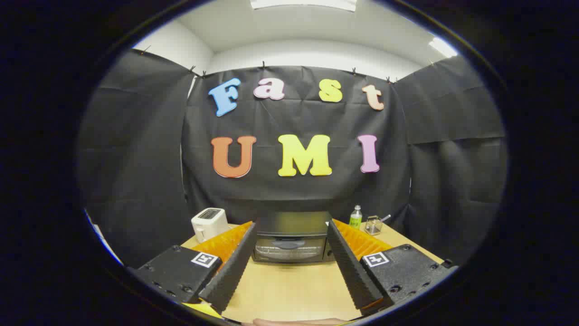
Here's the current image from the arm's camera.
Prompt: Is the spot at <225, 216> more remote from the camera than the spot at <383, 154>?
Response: Nope

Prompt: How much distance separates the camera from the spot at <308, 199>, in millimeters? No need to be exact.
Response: 920 mm

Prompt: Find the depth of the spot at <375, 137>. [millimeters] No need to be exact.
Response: 978 mm

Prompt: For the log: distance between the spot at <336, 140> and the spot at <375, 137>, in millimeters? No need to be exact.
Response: 319 mm

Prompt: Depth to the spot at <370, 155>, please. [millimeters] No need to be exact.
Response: 963 mm

